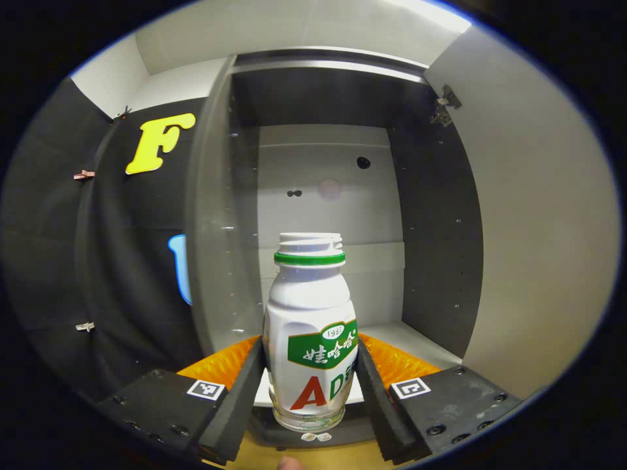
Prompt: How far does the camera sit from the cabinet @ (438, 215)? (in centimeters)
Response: 35.9

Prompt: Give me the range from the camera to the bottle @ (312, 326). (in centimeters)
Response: 9.1

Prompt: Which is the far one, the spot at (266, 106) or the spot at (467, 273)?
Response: spot at (266, 106)

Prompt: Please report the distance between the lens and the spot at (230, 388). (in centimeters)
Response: 6.5

